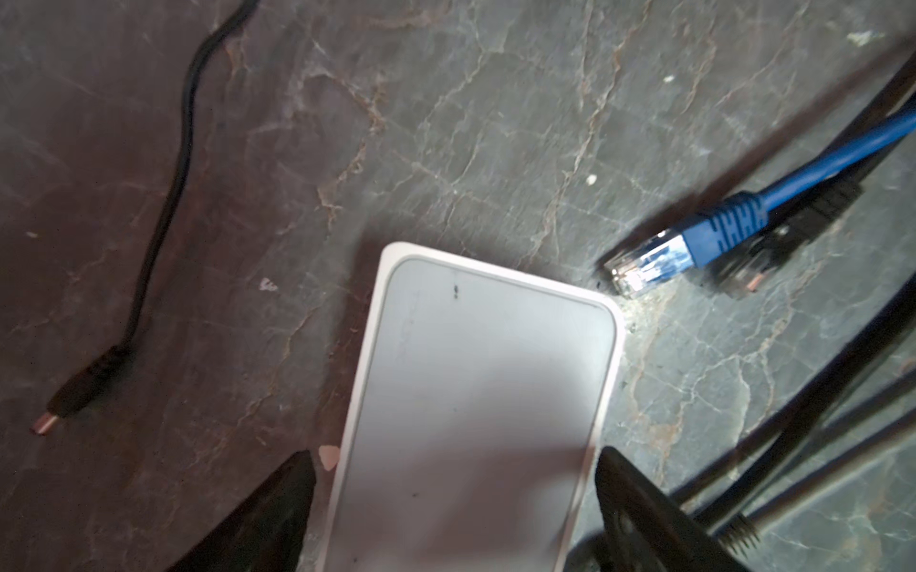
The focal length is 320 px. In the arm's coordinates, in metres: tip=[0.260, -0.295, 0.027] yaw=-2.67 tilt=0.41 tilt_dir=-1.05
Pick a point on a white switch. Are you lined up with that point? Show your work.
White switch: at (485, 396)
Where the gripper would land: (451, 470)
Gap right in the picture ≈ 0.010 m
Gap up in the picture ≈ 0.022 m
Picture right, in the arm's axes = (cos(yaw), sin(yaw)) = (cos(-2.67), sin(-2.67)) = (-0.891, -0.454)
Picture up, in the arm's axes = (-sin(yaw), cos(yaw)) = (0.454, -0.891)
Move = gap right · picture right + gap up · picture up = 0.010 · (-0.891, -0.454) + 0.022 · (0.454, -0.891) = (0.001, -0.024) m
Target = tip + move = (0.260, -0.295) + (0.001, -0.024) = (0.261, -0.319) m
Length of the move = √(0.001² + (-0.024)²) = 0.024 m
Lined up (within 0.02 m)? 0.024 ≥ 0.02, so no
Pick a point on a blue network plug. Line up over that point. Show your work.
Blue network plug: at (649, 262)
Where the gripper would land: (451, 470)
Gap right in the picture ≈ 0.062 m
Gap up in the picture ≈ 0.057 m
Picture right, in the arm's axes = (cos(yaw), sin(yaw)) = (cos(-2.67), sin(-2.67)) = (-0.891, -0.454)
Picture up, in the arm's axes = (-sin(yaw), cos(yaw)) = (0.454, -0.891)
Move = gap right · picture right + gap up · picture up = 0.062 · (-0.891, -0.454) + 0.057 · (0.454, -0.891) = (-0.029, -0.079) m
Target = tip + move = (0.260, -0.295) + (-0.029, -0.079) = (0.231, -0.374) m
Length of the move = √((-0.029)² + (-0.079)²) = 0.084 m
Already lined up (within 0.02 m)? 0.084 ≥ 0.02, so no
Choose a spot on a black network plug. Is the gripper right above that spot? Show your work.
Black network plug: at (743, 282)
Where the gripper would land: (451, 470)
Gap right in the picture ≈ 0.089 m
Gap up in the picture ≈ 0.051 m
Picture right, in the arm's axes = (cos(yaw), sin(yaw)) = (cos(-2.67), sin(-2.67)) = (-0.891, -0.454)
Picture up, in the arm's axes = (-sin(yaw), cos(yaw)) = (0.454, -0.891)
Move = gap right · picture right + gap up · picture up = 0.089 · (-0.891, -0.454) + 0.051 · (0.454, -0.891) = (-0.056, -0.086) m
Target = tip + move = (0.260, -0.295) + (-0.056, -0.086) = (0.204, -0.381) m
Length of the move = √((-0.056)² + (-0.086)²) = 0.103 m
Lined up (within 0.02 m)? 0.103 ≥ 0.02, so no
